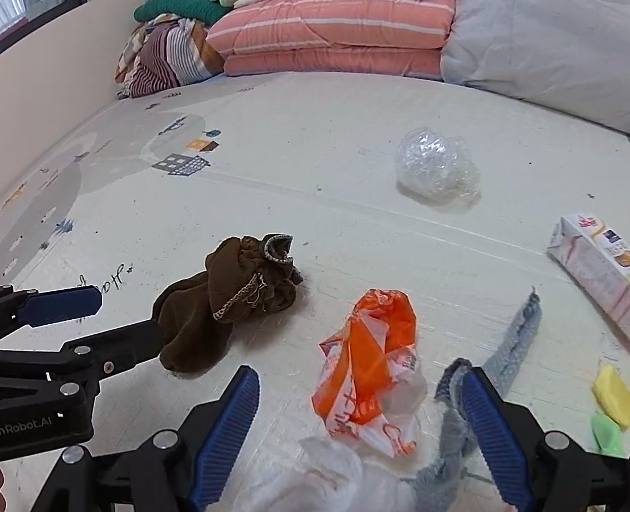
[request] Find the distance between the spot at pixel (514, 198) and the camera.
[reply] about 12.0 inches
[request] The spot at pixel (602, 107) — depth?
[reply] about 14.6 inches
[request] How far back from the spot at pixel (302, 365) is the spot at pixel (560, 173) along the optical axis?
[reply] about 3.7 inches
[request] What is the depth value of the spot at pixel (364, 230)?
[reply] about 12.1 inches
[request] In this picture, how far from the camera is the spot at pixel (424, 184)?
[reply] about 12.0 inches
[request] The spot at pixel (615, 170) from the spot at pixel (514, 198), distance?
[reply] about 8.0 inches
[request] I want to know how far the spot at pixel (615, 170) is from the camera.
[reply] about 12.5 inches
